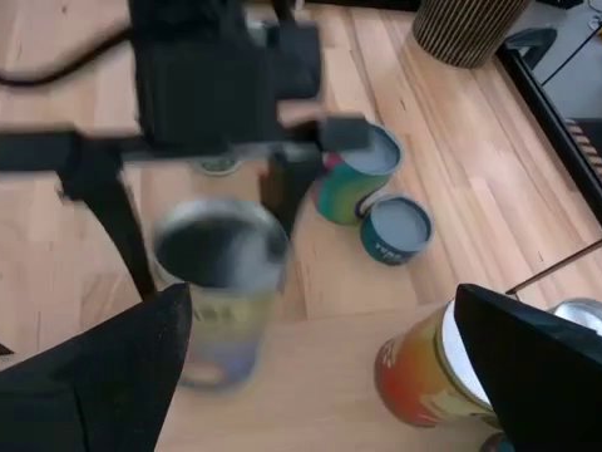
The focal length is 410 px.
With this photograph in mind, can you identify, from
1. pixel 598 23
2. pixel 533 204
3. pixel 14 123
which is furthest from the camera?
pixel 598 23

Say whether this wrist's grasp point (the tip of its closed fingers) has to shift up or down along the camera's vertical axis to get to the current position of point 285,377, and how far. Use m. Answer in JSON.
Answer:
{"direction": "down", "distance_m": 0.087}

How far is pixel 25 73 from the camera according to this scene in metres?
0.429

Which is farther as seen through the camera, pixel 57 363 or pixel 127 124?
pixel 127 124

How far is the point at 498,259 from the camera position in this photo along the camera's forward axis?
17.36 inches

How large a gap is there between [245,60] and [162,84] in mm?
30

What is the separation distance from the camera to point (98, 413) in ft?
0.203

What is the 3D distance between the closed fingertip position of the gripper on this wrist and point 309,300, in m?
0.262

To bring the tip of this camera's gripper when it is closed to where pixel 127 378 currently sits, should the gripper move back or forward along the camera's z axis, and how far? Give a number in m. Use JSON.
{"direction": "back", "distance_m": 0.039}

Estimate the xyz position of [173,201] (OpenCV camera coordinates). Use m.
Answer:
(-0.123, -0.023, 0.389)

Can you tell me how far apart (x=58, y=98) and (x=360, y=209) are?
337mm

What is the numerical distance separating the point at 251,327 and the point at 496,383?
129 mm

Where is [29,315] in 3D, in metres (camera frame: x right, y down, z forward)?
(-0.212, 0.070, 0.309)

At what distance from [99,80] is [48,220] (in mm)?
183

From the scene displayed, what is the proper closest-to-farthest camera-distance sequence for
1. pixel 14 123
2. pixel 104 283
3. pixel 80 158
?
pixel 80 158
pixel 104 283
pixel 14 123

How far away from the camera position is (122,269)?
345mm

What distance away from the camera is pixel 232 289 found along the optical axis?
181 millimetres

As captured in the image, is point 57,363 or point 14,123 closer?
point 57,363

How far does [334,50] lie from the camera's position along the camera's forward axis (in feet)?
1.848

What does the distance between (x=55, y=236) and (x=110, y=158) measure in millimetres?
208

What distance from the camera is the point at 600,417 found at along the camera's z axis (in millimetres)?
65

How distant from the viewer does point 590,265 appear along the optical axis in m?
0.466

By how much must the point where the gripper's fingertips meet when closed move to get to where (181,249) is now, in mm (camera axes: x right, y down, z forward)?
(-66, -8, 85)

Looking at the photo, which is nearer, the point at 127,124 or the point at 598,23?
the point at 127,124

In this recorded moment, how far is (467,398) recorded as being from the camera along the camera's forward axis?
0.218 meters

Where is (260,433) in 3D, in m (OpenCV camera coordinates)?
(-0.027, 0.136, 0.264)

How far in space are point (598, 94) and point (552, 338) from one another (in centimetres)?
282.9
